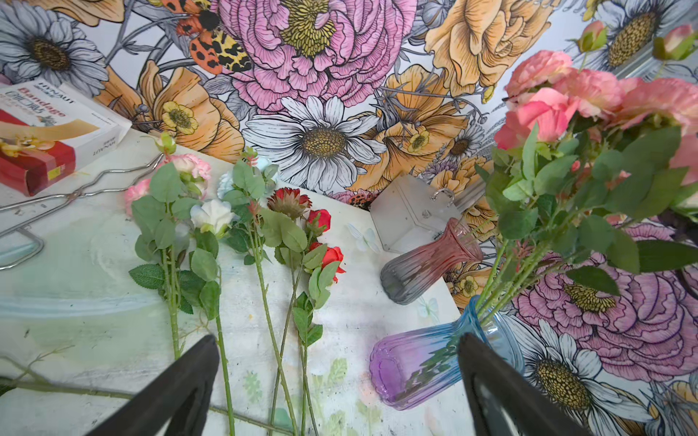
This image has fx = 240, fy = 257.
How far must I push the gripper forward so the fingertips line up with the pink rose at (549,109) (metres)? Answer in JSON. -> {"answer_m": 0.233}
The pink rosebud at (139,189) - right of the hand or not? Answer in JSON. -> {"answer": false}
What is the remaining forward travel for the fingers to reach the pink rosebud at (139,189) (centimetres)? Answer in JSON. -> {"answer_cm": 24.2}
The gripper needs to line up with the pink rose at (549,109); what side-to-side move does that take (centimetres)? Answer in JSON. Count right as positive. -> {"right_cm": 23.6}
